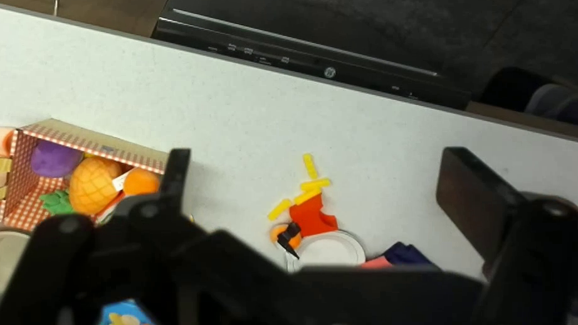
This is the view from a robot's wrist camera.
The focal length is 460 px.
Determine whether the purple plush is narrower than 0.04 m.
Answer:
No.
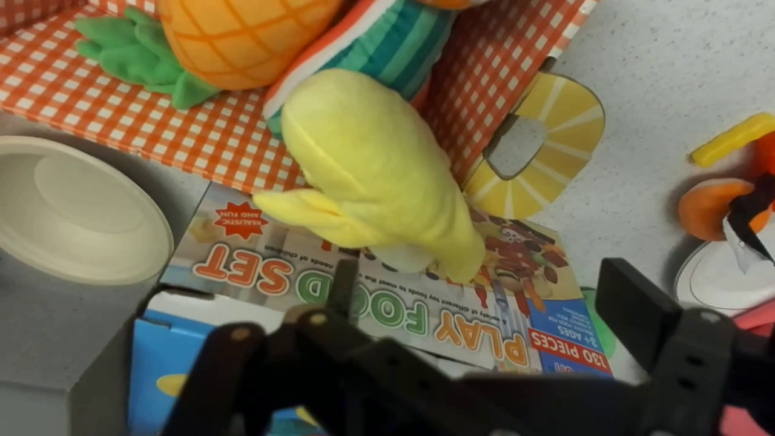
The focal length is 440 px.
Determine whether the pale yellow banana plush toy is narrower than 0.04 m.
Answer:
No.
